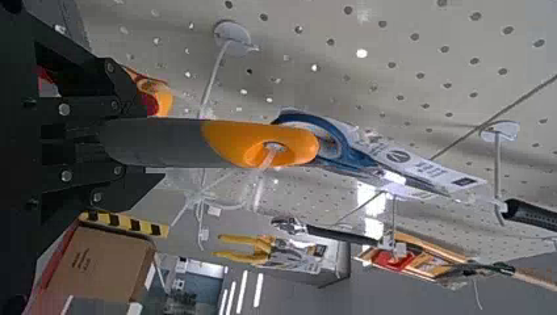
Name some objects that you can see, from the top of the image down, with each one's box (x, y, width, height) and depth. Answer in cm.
1. blue handled tool: [272, 109, 213, 91]; 23.5 cm
2. metal pegboard hook: [479, 121, 41, 105]; 29.4 cm
3. metal pegboard hook: [378, 194, 19, 63]; 40.3 cm
4. black handled tool: [503, 200, 54, 32]; 26.8 cm
5. black handled tool: [271, 215, 152, 38]; 35.3 cm
6. cardboard box: [45, 227, 110, 76]; 235.4 cm

